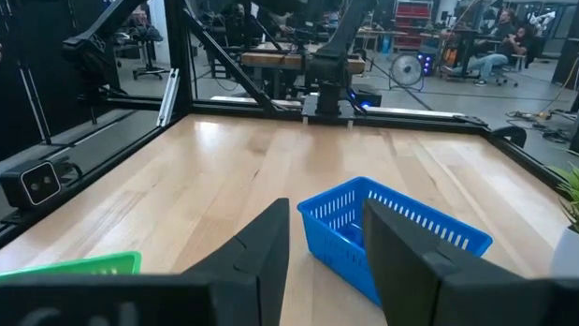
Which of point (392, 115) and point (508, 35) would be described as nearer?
point (392, 115)

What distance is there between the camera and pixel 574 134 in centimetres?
261.4

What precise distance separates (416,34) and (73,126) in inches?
152.44

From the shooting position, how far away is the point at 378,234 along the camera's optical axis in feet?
0.284

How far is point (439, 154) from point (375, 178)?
0.184 m

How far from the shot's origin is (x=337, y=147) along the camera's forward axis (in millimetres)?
589

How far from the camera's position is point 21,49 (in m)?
2.519

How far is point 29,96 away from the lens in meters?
2.568

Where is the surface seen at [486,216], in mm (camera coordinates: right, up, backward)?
(264, -72, -399)

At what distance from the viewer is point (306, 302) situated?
0.264 metres

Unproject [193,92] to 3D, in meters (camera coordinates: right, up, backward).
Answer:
(-0.243, 0.178, -0.763)

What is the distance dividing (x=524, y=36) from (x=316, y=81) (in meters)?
4.065

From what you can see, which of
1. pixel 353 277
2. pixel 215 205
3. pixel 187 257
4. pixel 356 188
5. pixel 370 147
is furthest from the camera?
pixel 370 147

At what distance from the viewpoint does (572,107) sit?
10.639ft

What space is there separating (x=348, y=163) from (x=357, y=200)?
0.572 ft

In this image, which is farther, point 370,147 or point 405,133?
point 405,133

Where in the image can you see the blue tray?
(341, 256)

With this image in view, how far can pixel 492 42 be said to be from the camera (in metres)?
3.525
